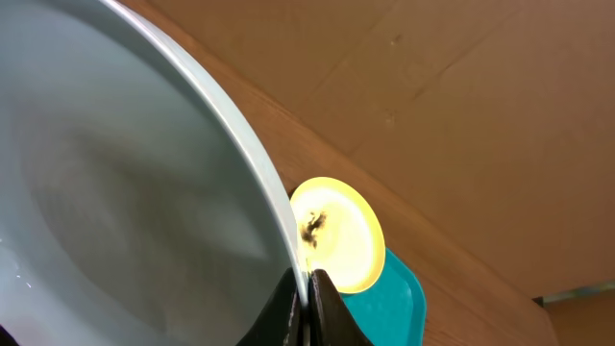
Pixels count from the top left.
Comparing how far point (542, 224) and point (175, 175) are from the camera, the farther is point (542, 224).
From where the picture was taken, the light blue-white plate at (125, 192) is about 12 cm away.
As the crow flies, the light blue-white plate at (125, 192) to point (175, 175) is 3 cm.
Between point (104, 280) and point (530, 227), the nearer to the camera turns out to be point (104, 280).
